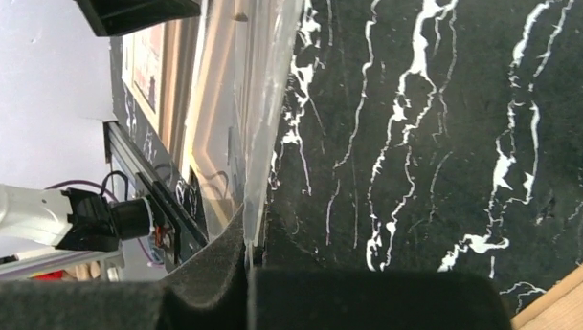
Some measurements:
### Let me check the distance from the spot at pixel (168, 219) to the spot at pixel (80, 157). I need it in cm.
40.0 cm

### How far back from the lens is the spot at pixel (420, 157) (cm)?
22.8 cm

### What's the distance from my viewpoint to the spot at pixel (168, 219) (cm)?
60.9 cm

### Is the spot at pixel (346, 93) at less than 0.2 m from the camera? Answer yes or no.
No

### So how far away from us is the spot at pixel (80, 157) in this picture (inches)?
34.8 in

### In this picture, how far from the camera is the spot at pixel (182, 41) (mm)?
466 mm

